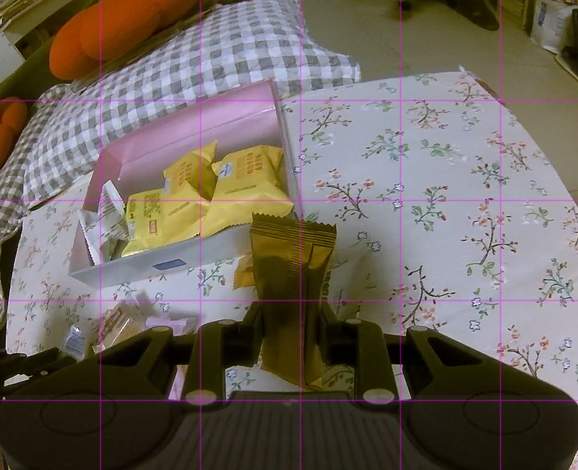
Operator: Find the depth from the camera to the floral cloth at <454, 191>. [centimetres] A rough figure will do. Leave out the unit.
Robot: 25
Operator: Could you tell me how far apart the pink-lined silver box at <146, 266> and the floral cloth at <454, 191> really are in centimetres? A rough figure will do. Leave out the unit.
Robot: 30
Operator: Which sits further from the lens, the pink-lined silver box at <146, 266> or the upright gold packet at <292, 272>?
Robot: pink-lined silver box
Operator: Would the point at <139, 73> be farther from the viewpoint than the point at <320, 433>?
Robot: Yep
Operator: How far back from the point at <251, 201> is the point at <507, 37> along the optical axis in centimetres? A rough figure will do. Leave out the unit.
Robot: 66
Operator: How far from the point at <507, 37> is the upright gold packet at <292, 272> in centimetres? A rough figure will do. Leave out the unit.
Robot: 158
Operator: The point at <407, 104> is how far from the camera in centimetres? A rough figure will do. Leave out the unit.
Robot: 32
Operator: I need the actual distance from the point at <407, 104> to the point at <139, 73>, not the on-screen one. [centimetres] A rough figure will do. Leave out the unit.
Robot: 38
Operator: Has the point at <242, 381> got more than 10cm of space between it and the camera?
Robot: Yep
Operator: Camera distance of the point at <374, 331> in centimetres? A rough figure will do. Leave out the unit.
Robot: 9
